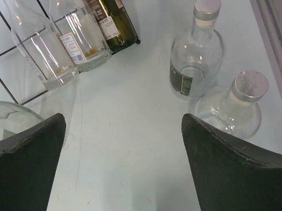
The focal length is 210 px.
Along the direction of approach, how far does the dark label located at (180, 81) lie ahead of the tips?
188 millimetres.
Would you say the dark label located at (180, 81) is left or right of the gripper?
Right, no doubt.
